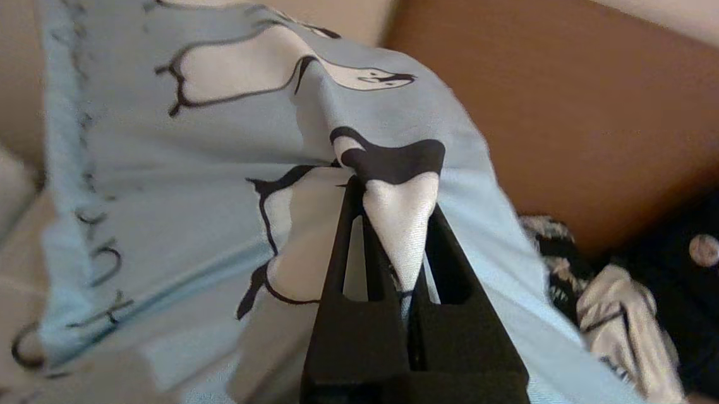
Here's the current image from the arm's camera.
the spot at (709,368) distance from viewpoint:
29.4 in
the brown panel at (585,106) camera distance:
26.7 in
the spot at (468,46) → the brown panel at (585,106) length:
9.5 in
